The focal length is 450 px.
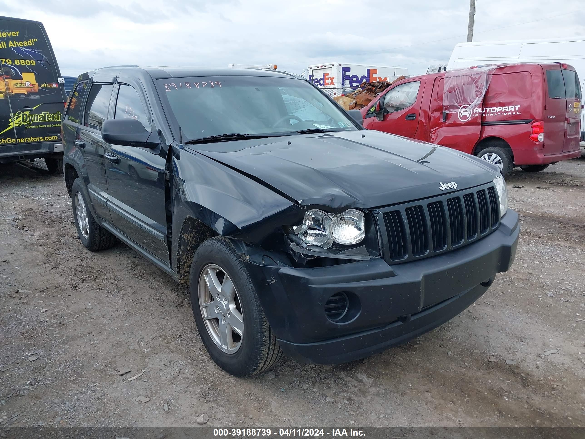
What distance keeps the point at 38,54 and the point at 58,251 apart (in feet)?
17.2

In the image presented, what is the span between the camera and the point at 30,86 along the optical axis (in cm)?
832

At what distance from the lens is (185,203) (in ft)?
8.68

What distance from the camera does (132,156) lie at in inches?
130

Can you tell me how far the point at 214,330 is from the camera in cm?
273

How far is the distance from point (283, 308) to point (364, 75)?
801 inches

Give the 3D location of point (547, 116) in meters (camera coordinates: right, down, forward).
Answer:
(4.20, -1.69, 7.48)

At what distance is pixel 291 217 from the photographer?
2.07 m

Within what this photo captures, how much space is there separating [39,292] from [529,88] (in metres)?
7.61

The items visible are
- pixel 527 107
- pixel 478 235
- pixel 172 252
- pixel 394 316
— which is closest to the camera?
pixel 394 316

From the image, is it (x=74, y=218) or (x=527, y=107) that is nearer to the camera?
(x=74, y=218)

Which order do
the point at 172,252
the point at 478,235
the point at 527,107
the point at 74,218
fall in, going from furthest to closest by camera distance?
the point at 527,107
the point at 74,218
the point at 172,252
the point at 478,235

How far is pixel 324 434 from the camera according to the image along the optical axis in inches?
86.7

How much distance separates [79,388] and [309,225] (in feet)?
5.41

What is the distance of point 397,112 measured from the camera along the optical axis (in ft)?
29.3

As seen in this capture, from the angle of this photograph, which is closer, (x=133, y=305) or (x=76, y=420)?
(x=76, y=420)

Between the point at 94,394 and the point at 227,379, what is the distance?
0.73m

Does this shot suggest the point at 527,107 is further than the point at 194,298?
Yes

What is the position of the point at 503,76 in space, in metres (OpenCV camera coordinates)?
(3.63, -2.45, 7.82)

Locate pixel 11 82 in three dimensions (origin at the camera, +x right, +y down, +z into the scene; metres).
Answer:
(-5.02, -2.45, 8.12)

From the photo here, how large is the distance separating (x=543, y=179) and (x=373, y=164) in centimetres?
741

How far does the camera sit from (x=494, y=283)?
3.85 m

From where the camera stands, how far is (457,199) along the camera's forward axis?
95.6 inches
